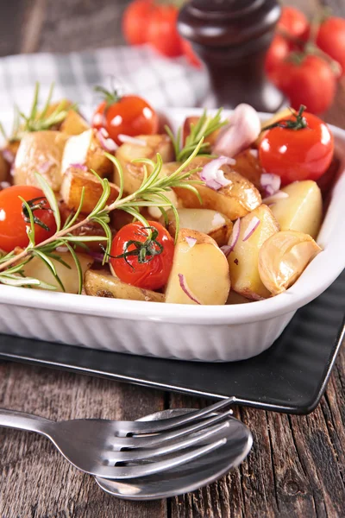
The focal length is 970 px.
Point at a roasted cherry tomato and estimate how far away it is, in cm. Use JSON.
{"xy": [297, 148], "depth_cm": 45.4}
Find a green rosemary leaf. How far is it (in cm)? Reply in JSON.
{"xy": [50, 198], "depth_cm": 42.8}
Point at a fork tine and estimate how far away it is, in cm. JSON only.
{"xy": [155, 465], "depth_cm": 37.4}
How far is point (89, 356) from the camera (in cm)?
43.2
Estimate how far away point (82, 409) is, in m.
0.423
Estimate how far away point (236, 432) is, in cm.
37.5
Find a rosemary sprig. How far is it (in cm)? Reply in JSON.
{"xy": [37, 116], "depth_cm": 53.2}
